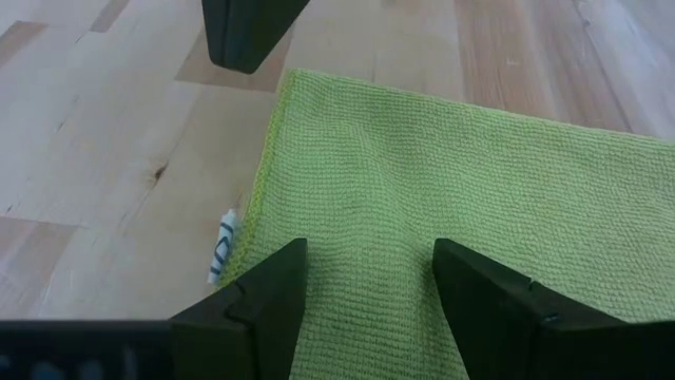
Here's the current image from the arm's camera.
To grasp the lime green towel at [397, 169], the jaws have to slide right.
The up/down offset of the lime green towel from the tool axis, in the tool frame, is 17 millimeters up.
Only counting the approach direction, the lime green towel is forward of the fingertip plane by 33 millimeters.
